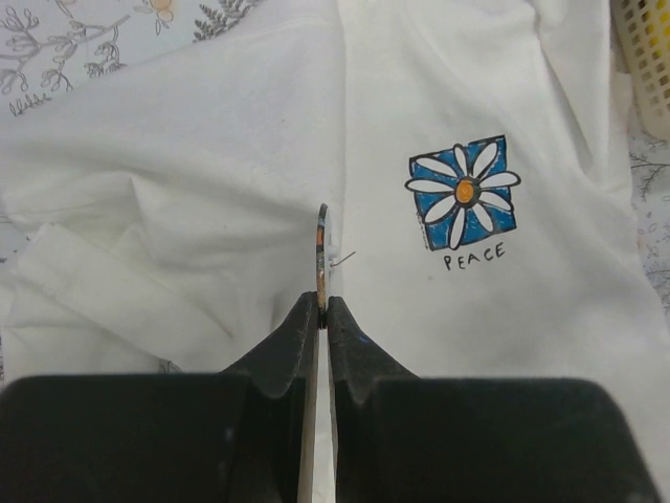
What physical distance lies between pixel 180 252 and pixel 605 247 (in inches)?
12.11

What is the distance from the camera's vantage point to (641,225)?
13.20 inches

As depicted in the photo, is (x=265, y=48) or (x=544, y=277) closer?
(x=265, y=48)

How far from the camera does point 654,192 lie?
34.2 cm

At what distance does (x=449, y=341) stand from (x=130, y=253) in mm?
212

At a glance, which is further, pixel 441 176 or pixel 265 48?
pixel 441 176

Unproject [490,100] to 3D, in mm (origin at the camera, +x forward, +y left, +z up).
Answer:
(299, -120, 114)

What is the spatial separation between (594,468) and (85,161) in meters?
0.257

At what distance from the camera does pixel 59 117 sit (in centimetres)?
22.2

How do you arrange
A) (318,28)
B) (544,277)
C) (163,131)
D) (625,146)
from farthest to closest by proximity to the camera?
(625,146)
(544,277)
(318,28)
(163,131)

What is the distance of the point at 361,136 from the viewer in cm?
28.3

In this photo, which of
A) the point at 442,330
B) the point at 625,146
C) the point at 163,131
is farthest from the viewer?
the point at 625,146

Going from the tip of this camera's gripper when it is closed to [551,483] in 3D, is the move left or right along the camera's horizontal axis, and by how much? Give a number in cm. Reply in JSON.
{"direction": "right", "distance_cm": 1.7}

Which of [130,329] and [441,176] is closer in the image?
[130,329]

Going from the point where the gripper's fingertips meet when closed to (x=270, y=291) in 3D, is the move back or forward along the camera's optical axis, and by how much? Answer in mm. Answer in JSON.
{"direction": "forward", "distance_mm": 86}

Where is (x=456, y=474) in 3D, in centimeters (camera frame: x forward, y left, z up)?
(2.9, -0.9, -1.6)

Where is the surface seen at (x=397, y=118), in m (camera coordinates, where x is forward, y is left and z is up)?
(0.291, -0.050, 0.097)

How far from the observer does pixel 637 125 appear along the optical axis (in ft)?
1.131

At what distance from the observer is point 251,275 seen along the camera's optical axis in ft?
0.777

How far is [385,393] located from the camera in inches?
1.32

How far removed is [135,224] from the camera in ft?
0.782

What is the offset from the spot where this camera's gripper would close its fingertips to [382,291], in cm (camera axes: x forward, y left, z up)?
(12.5, -3.9, -0.6)

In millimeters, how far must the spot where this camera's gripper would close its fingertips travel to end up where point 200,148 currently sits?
129

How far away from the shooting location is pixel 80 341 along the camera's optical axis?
0.227 m

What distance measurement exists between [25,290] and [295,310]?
180 millimetres

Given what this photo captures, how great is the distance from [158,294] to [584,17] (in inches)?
13.74
